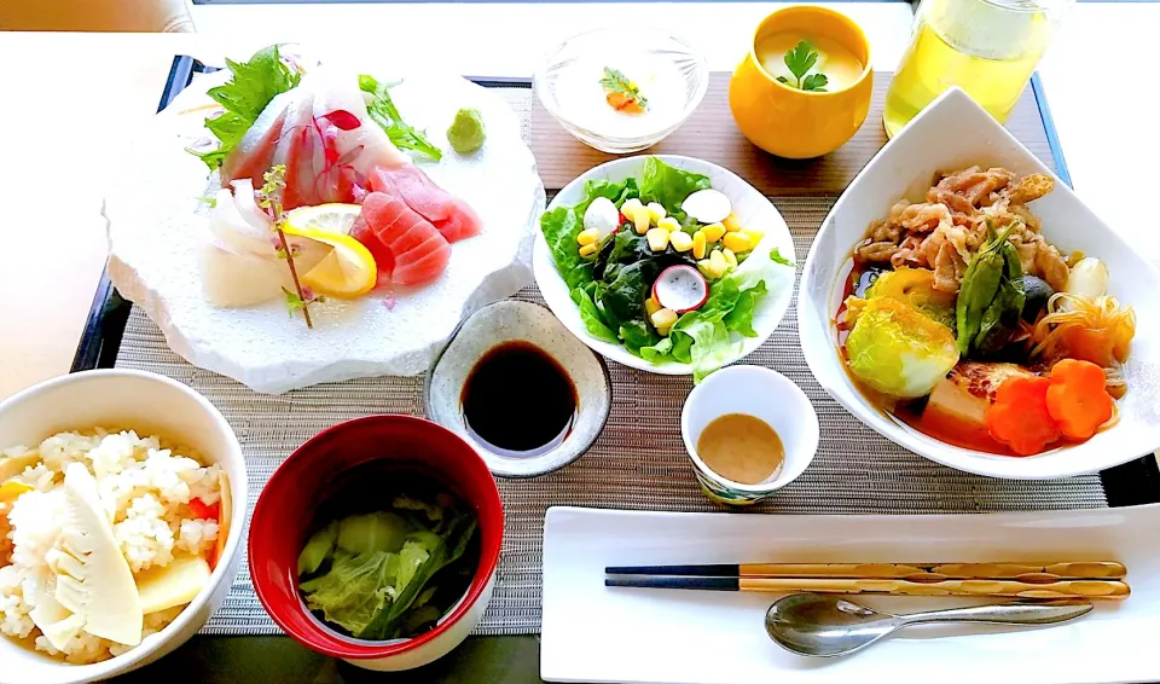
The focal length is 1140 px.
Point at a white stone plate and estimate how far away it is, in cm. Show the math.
Location: (341, 328)
Endpoints: (109, 273), (537, 222)
Apparent size = sqrt((537 - 109)**2 + (273 - 222)**2) = 431 px
Actual size ~ 20.4 cm
Depth = focal length * actual size / apparent size = 1140 * 20.4 / 431 = 54.0 cm
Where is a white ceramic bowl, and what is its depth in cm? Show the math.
Location: (744, 213)
Endpoints: (532, 268), (793, 244)
Apparent size = sqrt((793 - 532)**2 + (268 - 244)**2) = 262 px
Actual size ~ 12.5 cm
Depth = focal length * actual size / apparent size = 1140 * 12.5 / 262 = 54.4 cm
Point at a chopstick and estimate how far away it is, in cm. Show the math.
Location: (883, 585)
Endpoints: (604, 581), (1130, 592)
Apparent size = sqrt((1130 - 604)**2 + (592 - 581)**2) = 526 px
Actual size ~ 21.8 cm
Depth = focal length * actual size / apparent size = 1140 * 21.8 / 526 = 47.2 cm
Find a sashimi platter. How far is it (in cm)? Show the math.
Location: (323, 216)
Endpoints: (112, 245), (540, 191)
Apparent size = sqrt((540 - 112)**2 + (245 - 191)**2) = 431 px
Actual size ~ 20.7 cm
Depth = focal length * actual size / apparent size = 1140 * 20.7 / 431 = 54.8 cm
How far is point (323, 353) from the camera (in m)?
0.512
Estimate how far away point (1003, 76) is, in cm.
57.4
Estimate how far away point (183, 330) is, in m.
0.518
